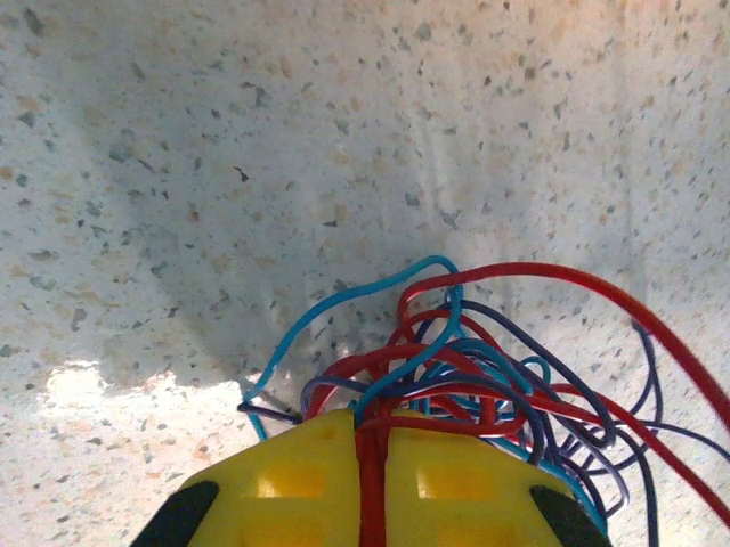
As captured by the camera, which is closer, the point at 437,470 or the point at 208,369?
the point at 437,470

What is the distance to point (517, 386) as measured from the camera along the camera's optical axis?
0.307 ft

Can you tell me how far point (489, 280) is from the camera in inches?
4.71

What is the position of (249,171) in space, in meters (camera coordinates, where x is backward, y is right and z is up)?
(-0.089, -0.023, 0.020)

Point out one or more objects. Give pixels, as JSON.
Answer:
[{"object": "red wire", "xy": [370, 473]}]

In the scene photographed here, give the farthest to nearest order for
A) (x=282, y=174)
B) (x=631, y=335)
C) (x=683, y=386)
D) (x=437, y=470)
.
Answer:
(x=683, y=386), (x=631, y=335), (x=282, y=174), (x=437, y=470)

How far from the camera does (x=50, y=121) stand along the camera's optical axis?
0.075 meters

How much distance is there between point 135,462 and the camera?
0.101 metres

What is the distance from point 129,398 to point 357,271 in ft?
0.188

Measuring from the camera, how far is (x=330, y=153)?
9.3cm

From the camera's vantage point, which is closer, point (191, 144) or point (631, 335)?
point (191, 144)

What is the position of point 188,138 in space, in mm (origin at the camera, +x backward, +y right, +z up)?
(-83, -33, 25)

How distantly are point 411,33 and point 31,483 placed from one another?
4.91 inches

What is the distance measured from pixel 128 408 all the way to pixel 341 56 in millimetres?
87

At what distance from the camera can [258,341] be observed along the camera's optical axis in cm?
10.2

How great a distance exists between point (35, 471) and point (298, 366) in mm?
59

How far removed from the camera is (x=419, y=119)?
0.320 ft

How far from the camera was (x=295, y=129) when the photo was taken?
0.089 m
